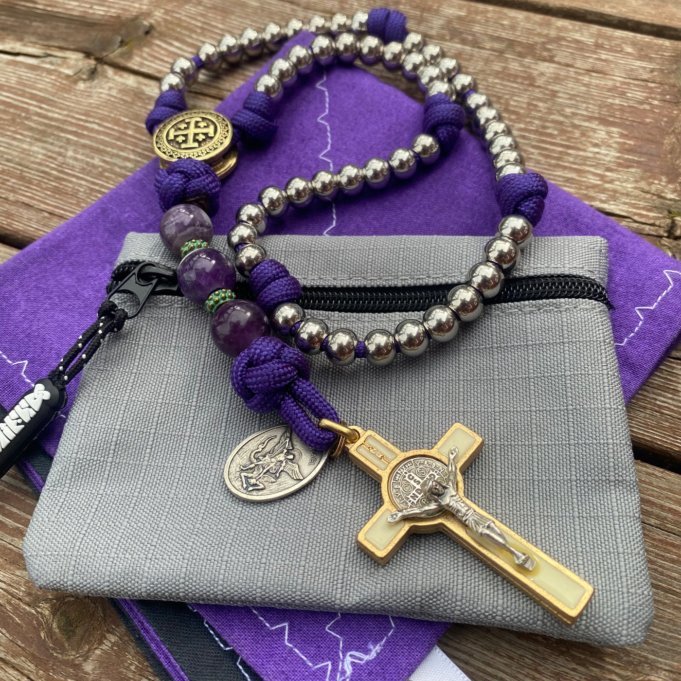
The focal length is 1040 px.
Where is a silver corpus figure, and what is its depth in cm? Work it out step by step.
Location: (459, 510)
Endpoints: (421, 485), (534, 563)
Size in pixels = √((534 - 421)² + (563 - 485)²) = 137 px
Actual size ≈ 3.1 cm
Depth = focal length × actual size / size in pixels = 1040 × 3.1 / 137 = 23.5 cm
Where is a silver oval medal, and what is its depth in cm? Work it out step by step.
Location: (272, 465)
Endpoints: (224, 477), (328, 450)
Size in pixels = √((328 - 224)² + (477 - 450)²) = 107 px
Actual size ≈ 2.6 cm
Depth = focal length × actual size / size in pixels = 1040 × 2.6 / 107 = 25.3 cm
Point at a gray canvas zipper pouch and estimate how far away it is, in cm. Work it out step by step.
Location: (305, 539)
Endpoints: (47, 481), (624, 424)
Size in pixels = √((624 - 47)² + (481 - 424)²) = 580 px
Actual size ≈ 14.0 cm
Depth = focal length × actual size / size in pixels = 1040 × 14.0 / 580 = 25.1 cm
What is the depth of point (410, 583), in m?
0.24
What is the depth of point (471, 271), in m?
0.27
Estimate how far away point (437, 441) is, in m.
0.25
